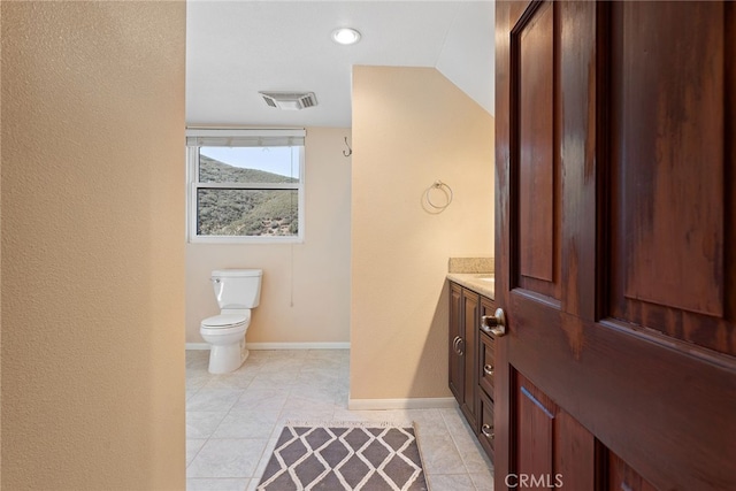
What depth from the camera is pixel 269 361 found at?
3.07m

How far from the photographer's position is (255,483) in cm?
151

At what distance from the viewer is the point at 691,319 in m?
0.38

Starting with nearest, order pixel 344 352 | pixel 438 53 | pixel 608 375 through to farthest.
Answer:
pixel 608 375 < pixel 438 53 < pixel 344 352

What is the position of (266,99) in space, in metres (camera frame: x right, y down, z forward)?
(-0.83, -1.19, 2.67)

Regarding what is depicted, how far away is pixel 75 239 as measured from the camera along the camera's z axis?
0.60 meters

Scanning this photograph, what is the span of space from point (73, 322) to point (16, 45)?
0.46m

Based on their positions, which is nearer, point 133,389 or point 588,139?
point 588,139

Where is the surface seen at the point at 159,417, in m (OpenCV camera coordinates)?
(-0.55, 0.45, 0.86)

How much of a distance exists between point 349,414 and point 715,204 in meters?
2.17

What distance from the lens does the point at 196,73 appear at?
2.31 metres

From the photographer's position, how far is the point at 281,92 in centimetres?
258

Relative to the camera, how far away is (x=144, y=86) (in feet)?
2.59

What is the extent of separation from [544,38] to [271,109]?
2688 mm

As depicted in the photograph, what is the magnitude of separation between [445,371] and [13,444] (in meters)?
2.13

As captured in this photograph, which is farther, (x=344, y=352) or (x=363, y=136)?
(x=344, y=352)

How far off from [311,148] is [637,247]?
323cm

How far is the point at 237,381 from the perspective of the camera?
8.66ft

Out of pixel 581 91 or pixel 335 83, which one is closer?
pixel 581 91

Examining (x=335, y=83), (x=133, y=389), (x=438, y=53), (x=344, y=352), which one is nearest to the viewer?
(x=133, y=389)

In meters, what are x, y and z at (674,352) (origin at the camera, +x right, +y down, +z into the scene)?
(0.36, 0.13, 0.39)

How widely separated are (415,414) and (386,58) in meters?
2.32

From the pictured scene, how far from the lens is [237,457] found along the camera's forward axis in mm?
1703
